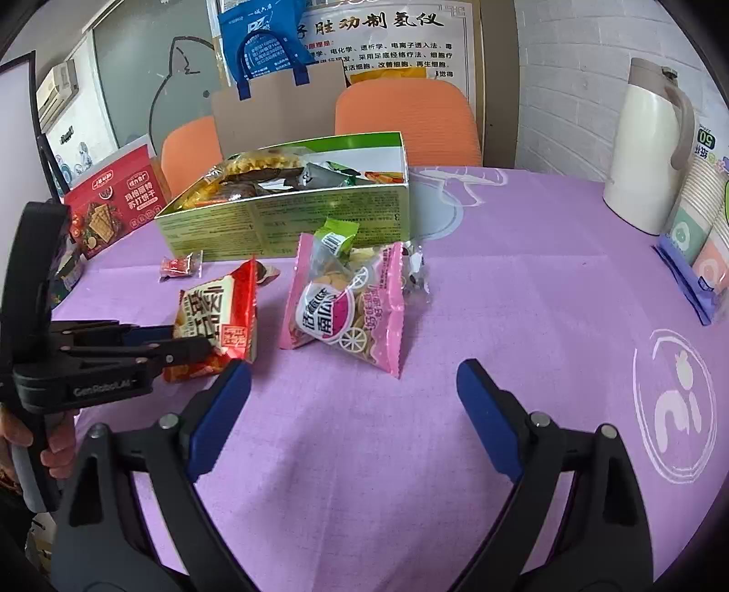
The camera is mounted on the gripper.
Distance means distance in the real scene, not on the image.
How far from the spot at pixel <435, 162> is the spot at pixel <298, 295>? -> approx. 58.2 cm
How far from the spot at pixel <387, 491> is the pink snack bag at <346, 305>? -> approx. 10.4 cm
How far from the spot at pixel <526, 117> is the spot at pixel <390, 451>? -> approx. 104.0 cm
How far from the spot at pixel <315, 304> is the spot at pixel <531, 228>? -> approx. 25.2 cm
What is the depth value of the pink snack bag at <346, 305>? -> approx. 15.5 cm
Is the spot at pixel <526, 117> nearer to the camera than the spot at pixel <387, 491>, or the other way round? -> the spot at pixel <387, 491>
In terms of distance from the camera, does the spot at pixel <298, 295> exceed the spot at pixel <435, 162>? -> nope
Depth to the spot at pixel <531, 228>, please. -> approx. 25.9 cm
